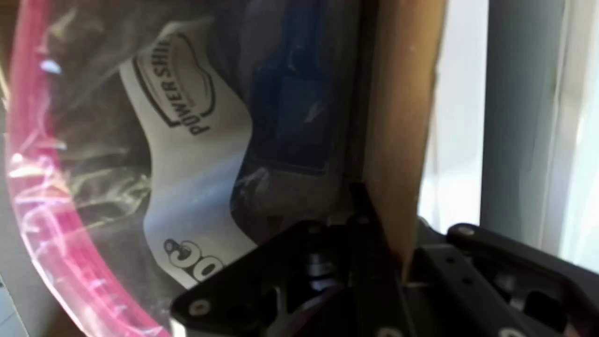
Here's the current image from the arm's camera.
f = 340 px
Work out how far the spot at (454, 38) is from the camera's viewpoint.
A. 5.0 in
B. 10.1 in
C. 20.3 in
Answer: B
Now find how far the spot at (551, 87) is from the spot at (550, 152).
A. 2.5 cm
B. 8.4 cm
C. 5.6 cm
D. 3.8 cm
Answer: C
